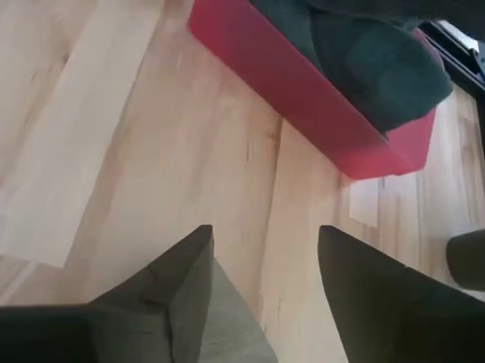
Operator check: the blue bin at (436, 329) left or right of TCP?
I can't answer that: there isn't a blue bin in the photo.
Can you see the bin?
Yes.
